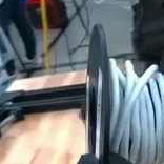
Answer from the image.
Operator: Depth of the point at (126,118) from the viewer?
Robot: Depth: 119 millimetres.
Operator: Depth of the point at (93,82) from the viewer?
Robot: Depth: 128 millimetres.
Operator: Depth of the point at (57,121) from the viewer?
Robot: Depth: 706 millimetres.
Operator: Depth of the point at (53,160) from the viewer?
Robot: Depth: 590 millimetres.
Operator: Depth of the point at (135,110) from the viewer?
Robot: Depth: 122 millimetres.
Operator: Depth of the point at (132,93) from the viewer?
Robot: Depth: 124 millimetres.
